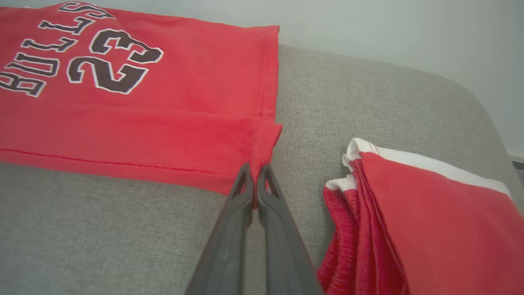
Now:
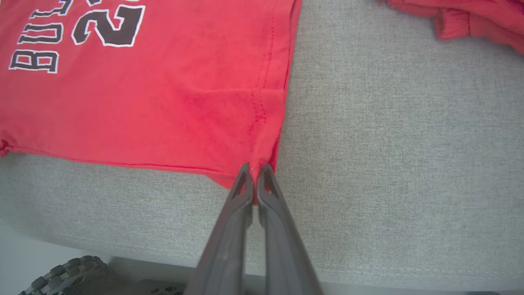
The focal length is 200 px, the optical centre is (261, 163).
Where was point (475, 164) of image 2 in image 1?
out of view
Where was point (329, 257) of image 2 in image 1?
out of view
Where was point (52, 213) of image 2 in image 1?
out of view
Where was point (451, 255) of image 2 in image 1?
out of view
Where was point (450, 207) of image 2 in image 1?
out of view
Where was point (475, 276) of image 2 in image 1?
out of view
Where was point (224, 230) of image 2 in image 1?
on the gripper
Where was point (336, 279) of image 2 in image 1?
out of view
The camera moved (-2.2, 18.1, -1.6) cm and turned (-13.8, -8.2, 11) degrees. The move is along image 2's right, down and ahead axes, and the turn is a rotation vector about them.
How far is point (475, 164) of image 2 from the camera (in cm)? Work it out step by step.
In image 1: out of view, so can't triangulate
Depth ~ 13.7 cm
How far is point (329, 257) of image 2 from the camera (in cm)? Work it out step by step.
In image 1: out of view, so can't triangulate
Depth ~ 14.7 cm
